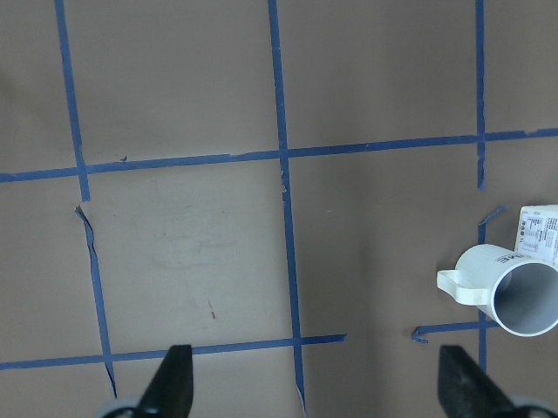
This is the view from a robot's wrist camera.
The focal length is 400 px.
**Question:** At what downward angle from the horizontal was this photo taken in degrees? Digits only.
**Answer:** 83

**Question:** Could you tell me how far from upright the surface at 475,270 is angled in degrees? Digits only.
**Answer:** 3

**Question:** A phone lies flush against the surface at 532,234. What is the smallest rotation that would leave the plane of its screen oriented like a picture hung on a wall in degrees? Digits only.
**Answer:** 22

